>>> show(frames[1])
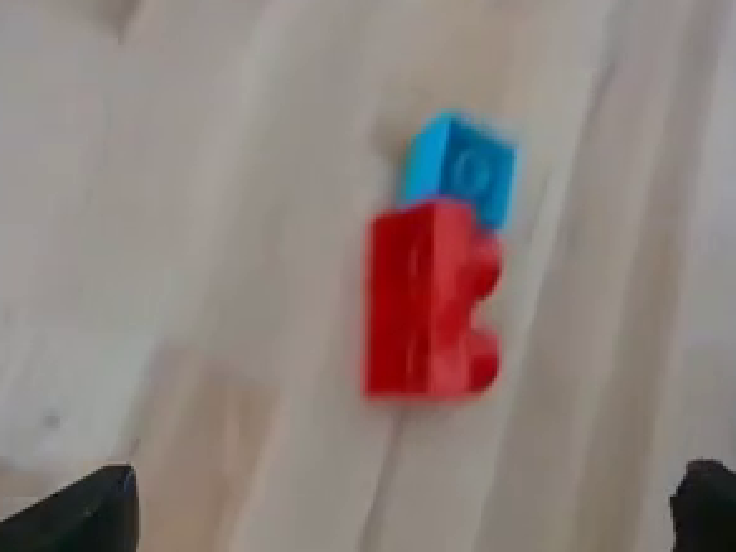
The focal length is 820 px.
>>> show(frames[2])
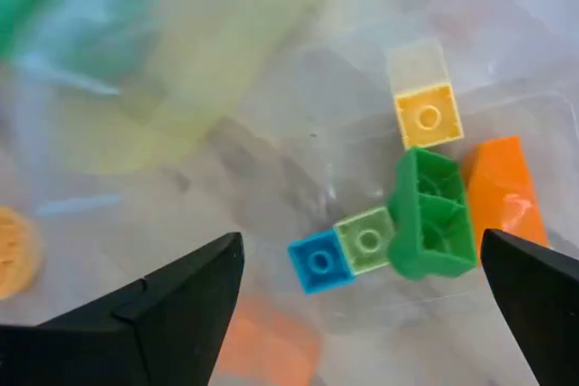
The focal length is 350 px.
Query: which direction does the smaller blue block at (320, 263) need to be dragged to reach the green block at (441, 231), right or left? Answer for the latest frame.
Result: right
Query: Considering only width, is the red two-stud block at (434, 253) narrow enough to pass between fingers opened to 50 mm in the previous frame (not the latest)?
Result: yes
